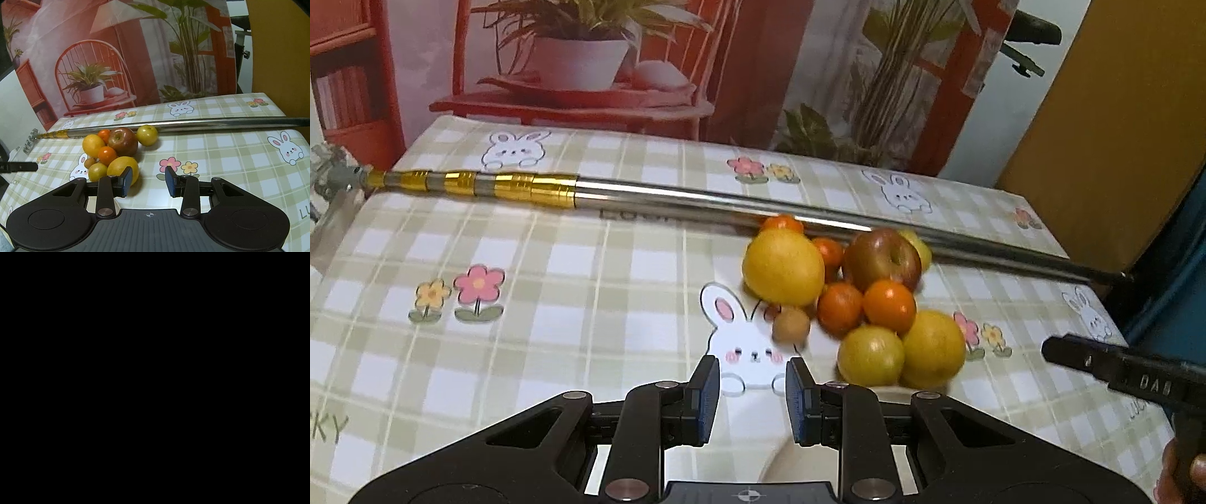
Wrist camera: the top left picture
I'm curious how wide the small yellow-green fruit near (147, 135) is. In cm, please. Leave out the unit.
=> 4.8
